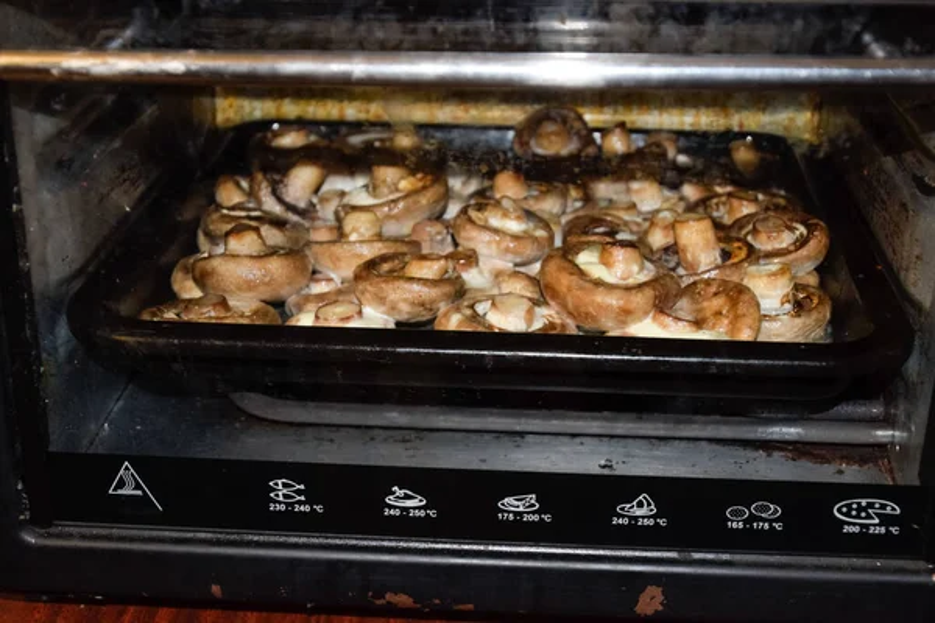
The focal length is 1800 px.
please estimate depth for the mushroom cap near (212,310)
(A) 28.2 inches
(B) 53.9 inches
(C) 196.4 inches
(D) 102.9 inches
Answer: (A) 28.2 inches
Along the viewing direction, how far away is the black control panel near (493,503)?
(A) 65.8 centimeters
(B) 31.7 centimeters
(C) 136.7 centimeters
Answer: (A) 65.8 centimeters
